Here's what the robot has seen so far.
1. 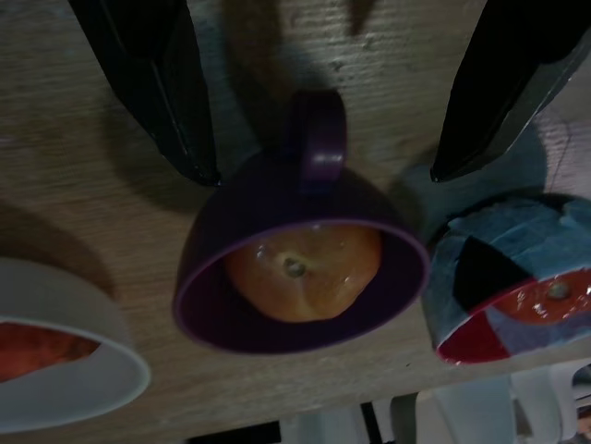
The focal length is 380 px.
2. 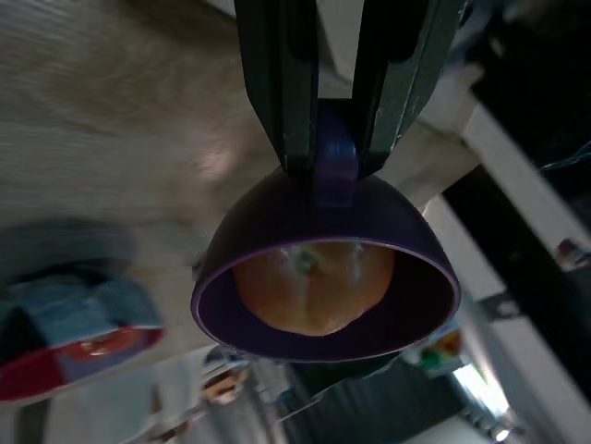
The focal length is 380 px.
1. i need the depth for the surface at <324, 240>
82 millimetres
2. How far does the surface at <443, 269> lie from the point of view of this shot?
108 millimetres
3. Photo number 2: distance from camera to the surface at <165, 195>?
309 millimetres
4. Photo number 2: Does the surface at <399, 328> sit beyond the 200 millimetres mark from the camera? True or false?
false
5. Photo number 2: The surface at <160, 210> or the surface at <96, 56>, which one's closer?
the surface at <96, 56>
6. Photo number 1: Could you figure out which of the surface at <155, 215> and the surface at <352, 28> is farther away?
the surface at <155, 215>
